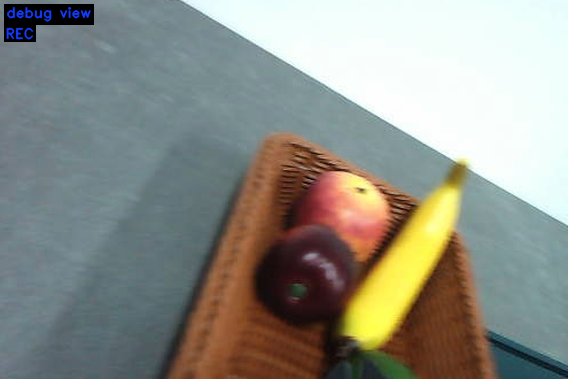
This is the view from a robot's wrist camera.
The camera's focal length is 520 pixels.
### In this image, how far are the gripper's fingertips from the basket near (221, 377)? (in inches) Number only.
7.0

